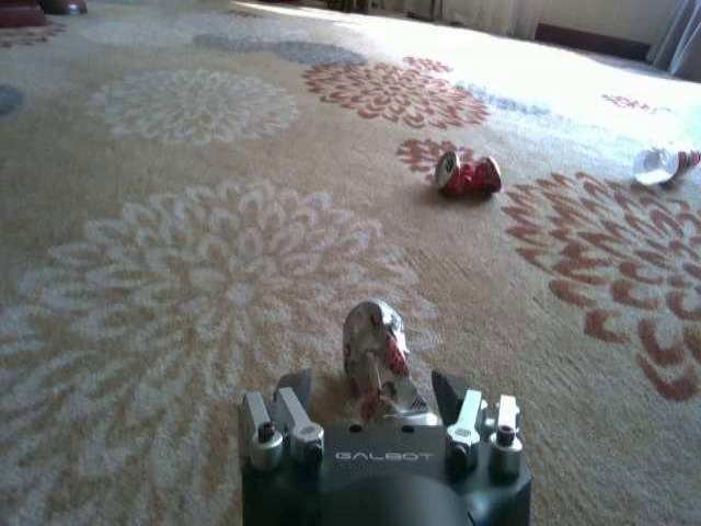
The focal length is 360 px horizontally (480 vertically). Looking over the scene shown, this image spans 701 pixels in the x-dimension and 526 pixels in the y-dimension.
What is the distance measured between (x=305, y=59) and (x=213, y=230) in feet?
3.02

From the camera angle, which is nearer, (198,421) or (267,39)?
(198,421)

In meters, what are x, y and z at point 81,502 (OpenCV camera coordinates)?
(-0.176, 0.114, 0.230)

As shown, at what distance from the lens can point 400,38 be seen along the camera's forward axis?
6.003ft

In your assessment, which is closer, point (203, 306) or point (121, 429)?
point (121, 429)

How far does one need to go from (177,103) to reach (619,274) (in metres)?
0.85

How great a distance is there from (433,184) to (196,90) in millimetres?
597

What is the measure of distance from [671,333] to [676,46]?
8.710 ft

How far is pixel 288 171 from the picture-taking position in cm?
60.1

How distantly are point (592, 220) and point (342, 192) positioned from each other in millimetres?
424

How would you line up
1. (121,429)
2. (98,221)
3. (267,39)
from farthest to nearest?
(267,39) → (98,221) → (121,429)

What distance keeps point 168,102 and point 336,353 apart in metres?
0.67

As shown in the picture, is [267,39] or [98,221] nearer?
[98,221]

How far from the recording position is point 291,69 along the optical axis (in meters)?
1.11

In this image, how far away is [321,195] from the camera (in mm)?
556

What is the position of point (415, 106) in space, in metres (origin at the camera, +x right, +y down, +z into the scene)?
(0.170, -0.327, 0.968)

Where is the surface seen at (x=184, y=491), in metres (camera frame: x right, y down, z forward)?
(-0.114, 0.114, 0.240)

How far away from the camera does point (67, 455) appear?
0.25 meters

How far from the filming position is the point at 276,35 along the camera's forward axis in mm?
1488

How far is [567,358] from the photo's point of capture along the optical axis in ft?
1.20

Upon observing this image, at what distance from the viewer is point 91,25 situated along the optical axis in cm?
121.0

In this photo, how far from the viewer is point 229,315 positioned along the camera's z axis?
0.36 m

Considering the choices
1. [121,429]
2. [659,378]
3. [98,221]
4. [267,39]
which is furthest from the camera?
[267,39]
